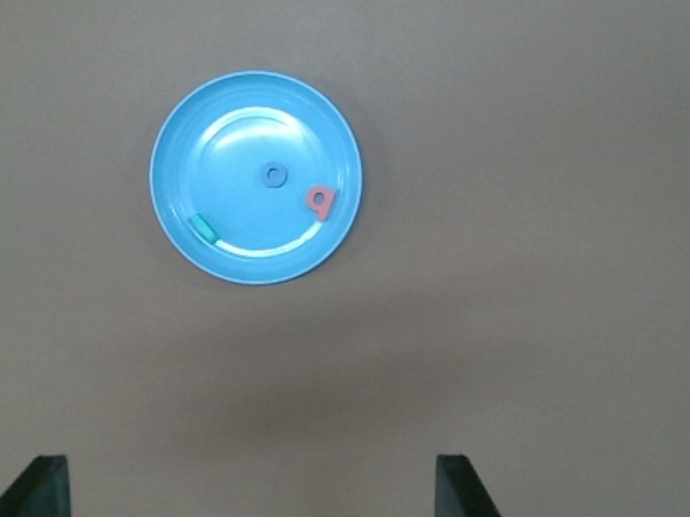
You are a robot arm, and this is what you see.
Tell me how wide the blue plate is. Give it in metres.

0.201 m.

Where along the depth axis is the blue plate, counting from the camera in metres?

0.598 m.

